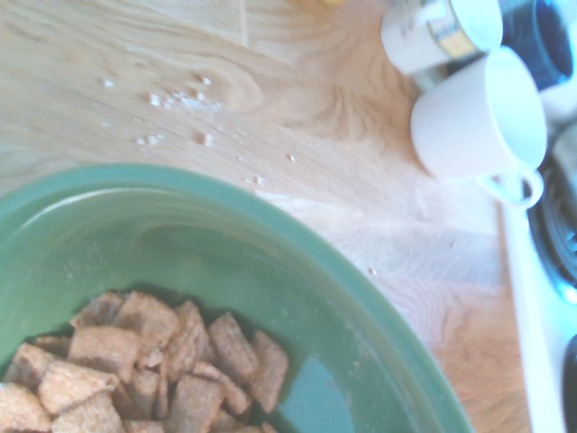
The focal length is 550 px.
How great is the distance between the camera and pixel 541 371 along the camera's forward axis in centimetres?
55.6

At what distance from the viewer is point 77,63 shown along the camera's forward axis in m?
0.282

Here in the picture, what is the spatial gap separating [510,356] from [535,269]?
0.119 m

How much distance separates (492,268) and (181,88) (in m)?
0.362

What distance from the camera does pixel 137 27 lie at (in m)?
0.310

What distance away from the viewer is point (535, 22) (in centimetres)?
49.4

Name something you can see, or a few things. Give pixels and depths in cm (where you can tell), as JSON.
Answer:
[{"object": "white mugs", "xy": [477, 113], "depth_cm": 42.0}, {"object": "cereal", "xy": [145, 365]}]

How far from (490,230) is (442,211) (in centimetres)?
8.7

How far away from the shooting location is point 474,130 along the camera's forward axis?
1.401ft

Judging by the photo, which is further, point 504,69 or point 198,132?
point 504,69

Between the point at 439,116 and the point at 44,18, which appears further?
the point at 439,116

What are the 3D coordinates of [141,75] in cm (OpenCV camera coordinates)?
(-8.2, -7.6, 30.6)

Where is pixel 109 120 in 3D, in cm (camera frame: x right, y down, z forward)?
(-9.4, -4.8, 28.8)

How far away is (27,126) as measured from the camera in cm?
25.9

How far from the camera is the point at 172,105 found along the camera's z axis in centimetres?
31.6

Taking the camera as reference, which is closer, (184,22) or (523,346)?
(184,22)

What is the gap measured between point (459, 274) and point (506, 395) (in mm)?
123

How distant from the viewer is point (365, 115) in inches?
17.47
